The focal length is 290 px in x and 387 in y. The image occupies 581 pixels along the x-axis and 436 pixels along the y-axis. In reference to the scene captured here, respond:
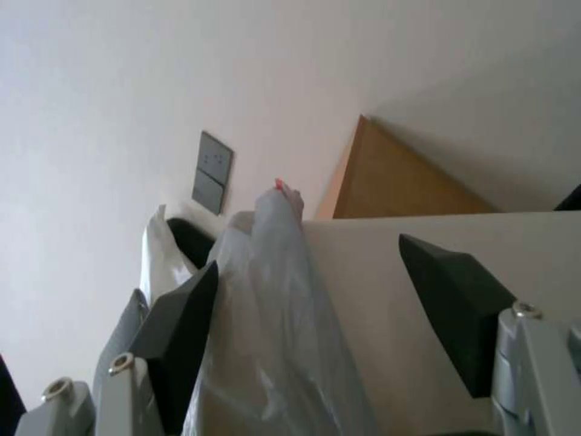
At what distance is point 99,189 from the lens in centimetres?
96.2

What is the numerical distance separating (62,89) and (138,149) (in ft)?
0.808

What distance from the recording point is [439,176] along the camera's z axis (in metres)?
0.564

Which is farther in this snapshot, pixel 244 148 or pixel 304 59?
pixel 244 148

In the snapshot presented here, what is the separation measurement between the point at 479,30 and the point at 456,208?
0.218 meters

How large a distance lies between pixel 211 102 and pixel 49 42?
1.543ft

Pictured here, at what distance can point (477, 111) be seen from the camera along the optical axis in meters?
0.515

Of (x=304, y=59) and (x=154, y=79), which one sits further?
(x=154, y=79)

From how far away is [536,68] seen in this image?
46.0 centimetres

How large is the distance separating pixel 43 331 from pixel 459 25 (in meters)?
1.864

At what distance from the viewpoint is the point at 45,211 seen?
1.104 m

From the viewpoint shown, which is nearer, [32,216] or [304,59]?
[304,59]

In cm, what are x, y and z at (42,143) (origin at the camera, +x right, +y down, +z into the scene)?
(-80.6, -18.6, 94.9)

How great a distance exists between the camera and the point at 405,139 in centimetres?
57.7

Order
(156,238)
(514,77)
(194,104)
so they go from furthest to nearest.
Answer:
(156,238), (194,104), (514,77)

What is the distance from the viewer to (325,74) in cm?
57.4

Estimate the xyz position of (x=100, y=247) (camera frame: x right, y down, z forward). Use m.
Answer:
(-0.724, 0.081, 1.118)

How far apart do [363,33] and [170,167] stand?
566mm

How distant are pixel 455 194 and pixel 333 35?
31.8 cm

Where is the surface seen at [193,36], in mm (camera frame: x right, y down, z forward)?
(-208, -296, 628)

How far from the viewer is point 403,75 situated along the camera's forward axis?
52.8cm

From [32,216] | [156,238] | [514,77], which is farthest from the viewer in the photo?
[32,216]

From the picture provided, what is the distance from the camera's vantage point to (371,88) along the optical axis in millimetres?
557
